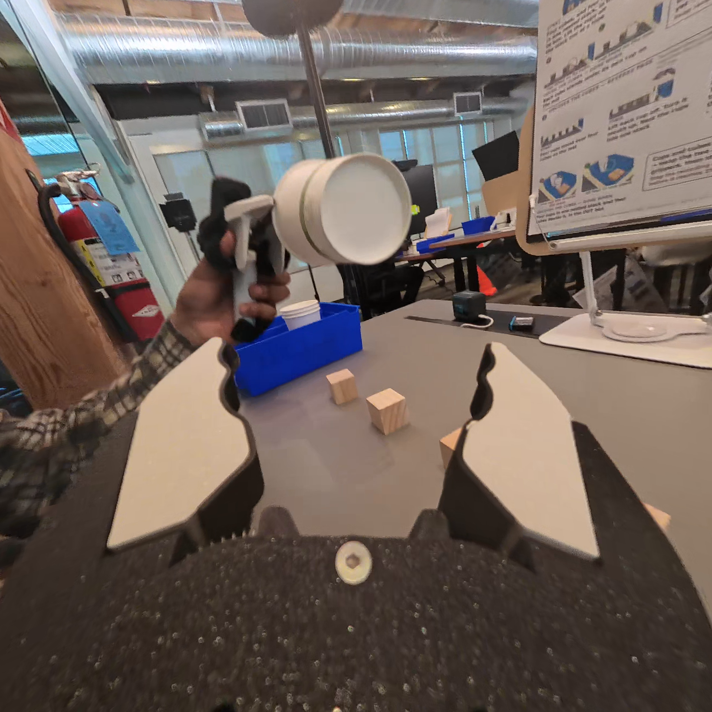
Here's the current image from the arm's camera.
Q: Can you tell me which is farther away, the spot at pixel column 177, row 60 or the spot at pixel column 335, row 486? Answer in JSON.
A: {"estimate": "spot at pixel column 177, row 60"}
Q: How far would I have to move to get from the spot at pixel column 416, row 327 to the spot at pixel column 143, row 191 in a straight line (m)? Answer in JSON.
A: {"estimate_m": 4.86}
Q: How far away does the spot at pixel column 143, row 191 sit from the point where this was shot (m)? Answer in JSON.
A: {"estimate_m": 3.97}
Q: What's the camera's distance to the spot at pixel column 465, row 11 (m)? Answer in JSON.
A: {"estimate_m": 2.98}
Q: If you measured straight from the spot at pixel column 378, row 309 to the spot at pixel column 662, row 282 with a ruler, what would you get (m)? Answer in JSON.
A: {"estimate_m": 1.92}
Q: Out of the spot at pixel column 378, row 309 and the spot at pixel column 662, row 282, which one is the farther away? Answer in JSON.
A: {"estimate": "spot at pixel column 378, row 309"}
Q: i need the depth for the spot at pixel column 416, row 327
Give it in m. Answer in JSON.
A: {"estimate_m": 0.76}
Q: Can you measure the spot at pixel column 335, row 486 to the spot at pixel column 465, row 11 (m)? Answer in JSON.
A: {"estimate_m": 4.60}
